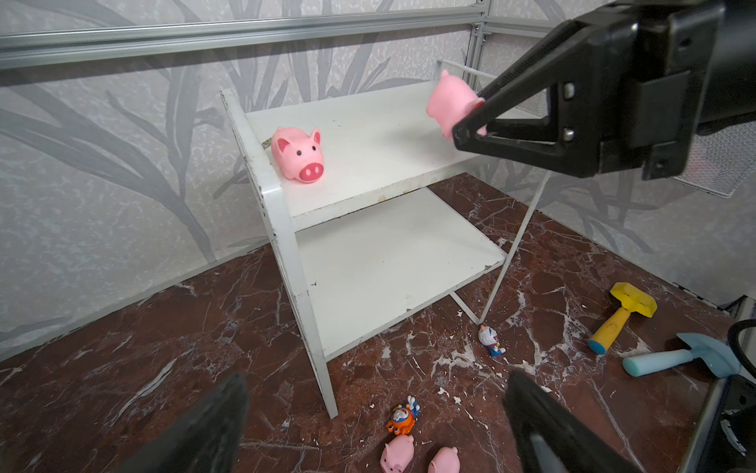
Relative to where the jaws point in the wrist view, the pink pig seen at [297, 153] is 54mm up.
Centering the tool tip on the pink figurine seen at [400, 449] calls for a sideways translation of 32mm right.
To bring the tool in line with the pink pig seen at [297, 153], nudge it left.
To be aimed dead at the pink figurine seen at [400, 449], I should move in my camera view down.
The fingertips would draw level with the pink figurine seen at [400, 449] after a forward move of 125mm.
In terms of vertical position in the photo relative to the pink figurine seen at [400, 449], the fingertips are further up.
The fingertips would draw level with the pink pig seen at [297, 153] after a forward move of 120mm.
